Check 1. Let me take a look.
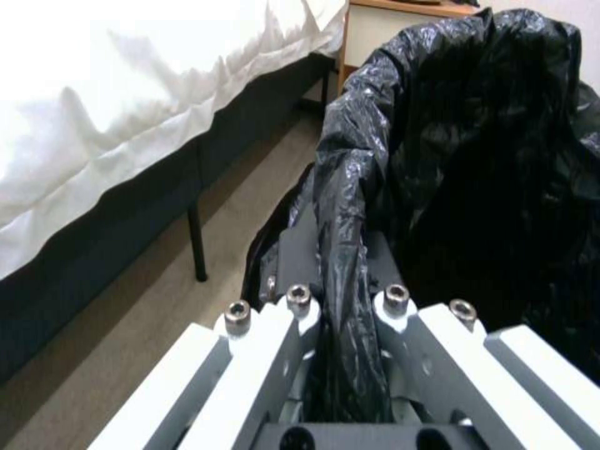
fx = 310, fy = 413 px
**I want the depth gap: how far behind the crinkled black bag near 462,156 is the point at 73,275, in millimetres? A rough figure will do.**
225 mm

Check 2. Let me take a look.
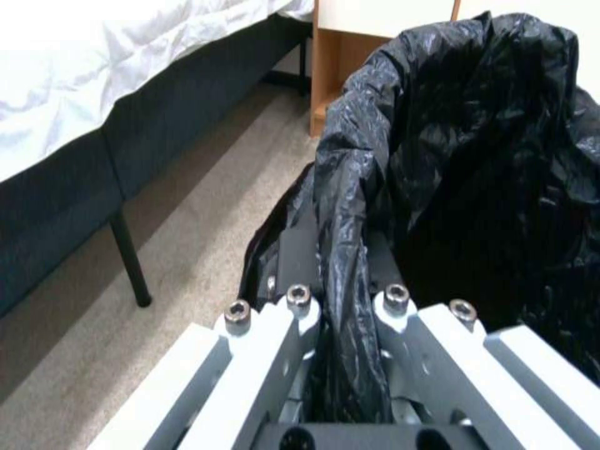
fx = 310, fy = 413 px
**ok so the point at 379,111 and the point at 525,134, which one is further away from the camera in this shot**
the point at 525,134

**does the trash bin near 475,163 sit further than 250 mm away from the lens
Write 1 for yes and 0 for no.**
0

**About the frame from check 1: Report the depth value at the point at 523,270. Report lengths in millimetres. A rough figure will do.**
208 mm

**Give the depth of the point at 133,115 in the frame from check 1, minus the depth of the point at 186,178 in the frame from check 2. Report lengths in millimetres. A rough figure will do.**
-539 mm

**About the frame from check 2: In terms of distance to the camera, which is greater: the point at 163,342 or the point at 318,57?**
the point at 318,57

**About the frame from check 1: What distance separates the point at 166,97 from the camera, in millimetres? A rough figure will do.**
420 mm

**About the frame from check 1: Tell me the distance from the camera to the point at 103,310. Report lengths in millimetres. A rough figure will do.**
681 mm

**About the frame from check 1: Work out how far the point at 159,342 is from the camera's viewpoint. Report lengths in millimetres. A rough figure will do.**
640 mm

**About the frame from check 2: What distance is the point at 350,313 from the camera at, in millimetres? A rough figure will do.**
87 mm

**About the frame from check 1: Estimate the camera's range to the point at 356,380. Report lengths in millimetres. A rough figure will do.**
84 mm

